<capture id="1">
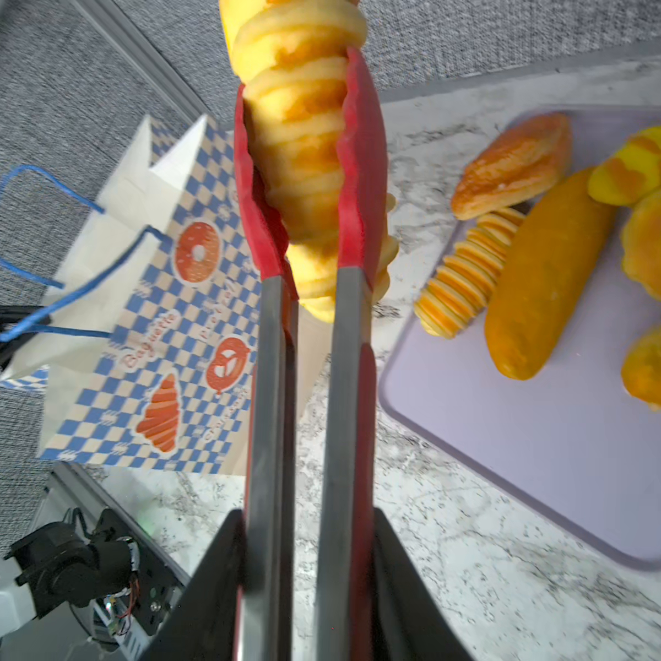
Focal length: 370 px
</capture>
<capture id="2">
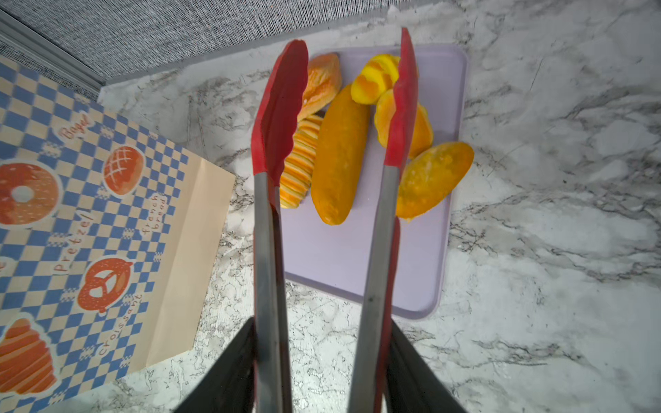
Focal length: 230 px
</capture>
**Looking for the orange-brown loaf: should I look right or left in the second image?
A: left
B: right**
A: left

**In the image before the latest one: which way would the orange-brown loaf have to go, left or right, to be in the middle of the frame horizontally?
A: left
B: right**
A: left

